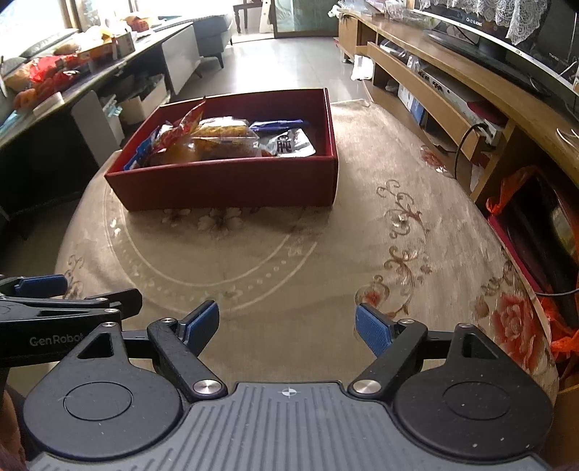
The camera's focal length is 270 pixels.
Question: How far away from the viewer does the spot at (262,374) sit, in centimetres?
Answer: 20.2 centimetres.

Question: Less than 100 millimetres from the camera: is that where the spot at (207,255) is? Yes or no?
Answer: no

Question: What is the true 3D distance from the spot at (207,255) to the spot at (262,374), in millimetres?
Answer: They're about 131 millimetres apart.

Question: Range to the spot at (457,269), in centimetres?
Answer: 23.9 centimetres from the camera.

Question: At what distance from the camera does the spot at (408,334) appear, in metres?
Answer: 0.081 metres, roughly.

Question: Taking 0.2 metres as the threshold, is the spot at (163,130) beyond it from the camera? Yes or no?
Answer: yes

